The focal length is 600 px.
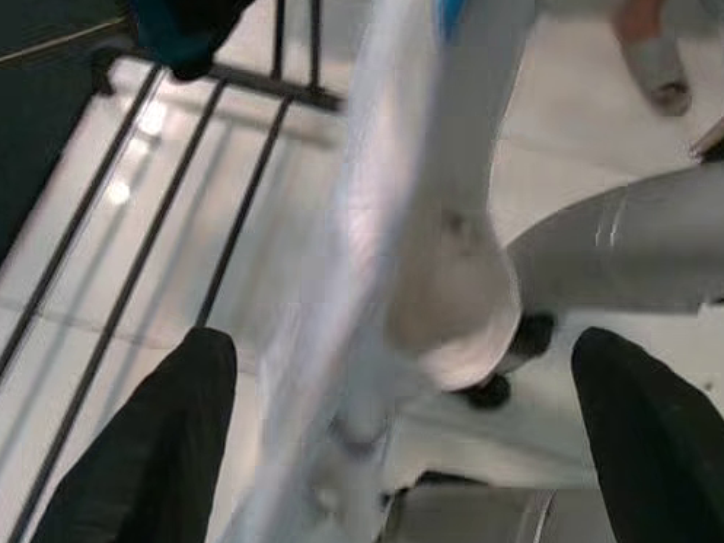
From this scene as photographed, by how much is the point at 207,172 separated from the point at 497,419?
57.0 cm

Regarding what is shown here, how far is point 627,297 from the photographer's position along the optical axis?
413 millimetres

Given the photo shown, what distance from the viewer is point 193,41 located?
400 mm

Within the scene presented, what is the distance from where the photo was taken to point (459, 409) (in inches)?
32.06

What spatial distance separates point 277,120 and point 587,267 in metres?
0.655

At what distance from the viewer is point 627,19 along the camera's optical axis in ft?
3.842

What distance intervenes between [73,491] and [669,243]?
38.1 centimetres

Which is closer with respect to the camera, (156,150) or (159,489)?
(159,489)

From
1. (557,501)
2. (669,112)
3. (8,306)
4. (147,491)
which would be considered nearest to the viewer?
(147,491)

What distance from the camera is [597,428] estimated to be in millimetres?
95

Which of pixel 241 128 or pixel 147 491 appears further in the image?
pixel 241 128

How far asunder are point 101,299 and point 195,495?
80.0cm

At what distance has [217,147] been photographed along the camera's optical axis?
939 mm

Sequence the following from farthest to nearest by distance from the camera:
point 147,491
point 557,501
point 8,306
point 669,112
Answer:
point 669,112
point 8,306
point 557,501
point 147,491

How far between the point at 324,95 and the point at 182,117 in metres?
0.264

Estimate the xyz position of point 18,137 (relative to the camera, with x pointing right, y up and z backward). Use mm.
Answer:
(-527, 206, -890)

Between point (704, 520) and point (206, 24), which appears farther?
point (206, 24)

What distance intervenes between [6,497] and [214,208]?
18.25 inches

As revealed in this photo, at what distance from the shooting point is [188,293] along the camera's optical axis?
83.1cm

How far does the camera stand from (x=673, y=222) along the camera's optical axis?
1.204ft

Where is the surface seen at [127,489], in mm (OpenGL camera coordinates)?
(-26, -24, -63)

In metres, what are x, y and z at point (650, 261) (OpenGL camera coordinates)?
(0.186, 0.007, -0.383)

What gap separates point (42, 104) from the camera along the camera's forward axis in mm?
921
